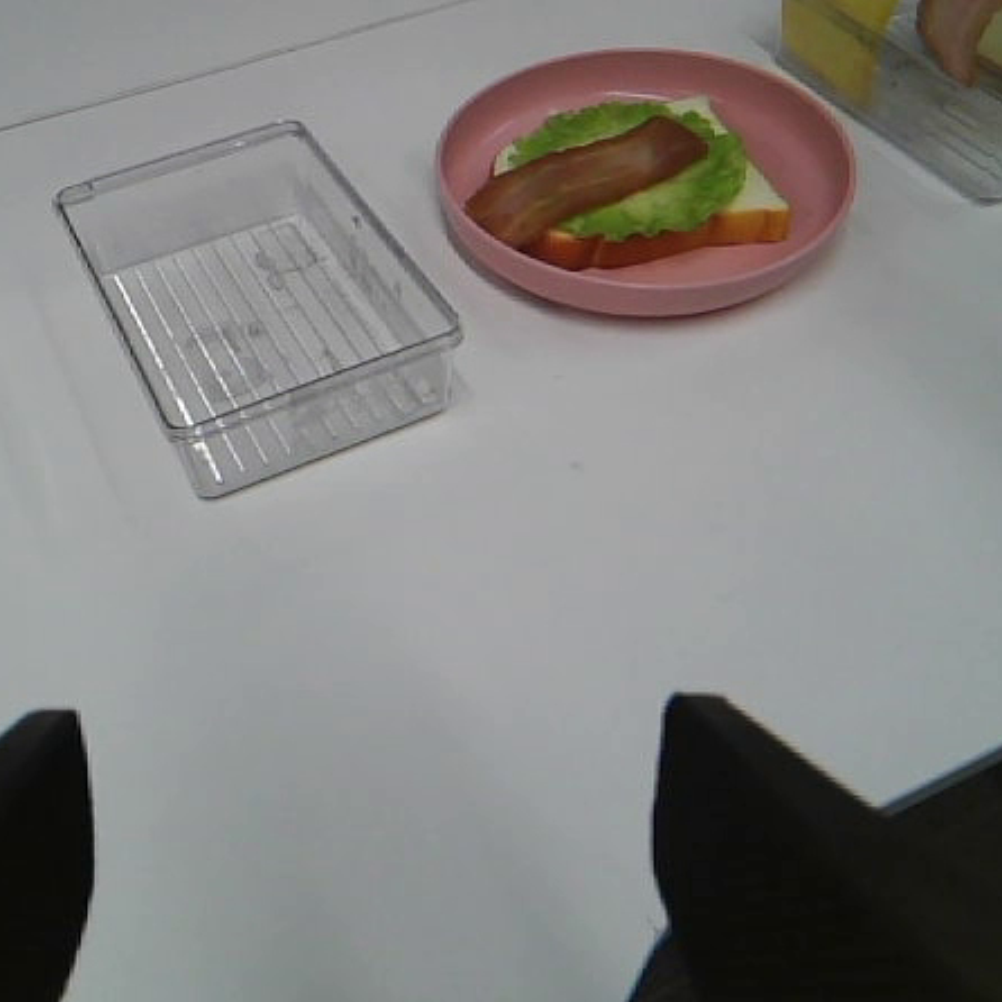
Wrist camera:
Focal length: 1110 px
How long would the bacon strip seen at (526, 201) be if I held it up to a ruler (cm)? No need to be exact. Leave out the unit. -> 12
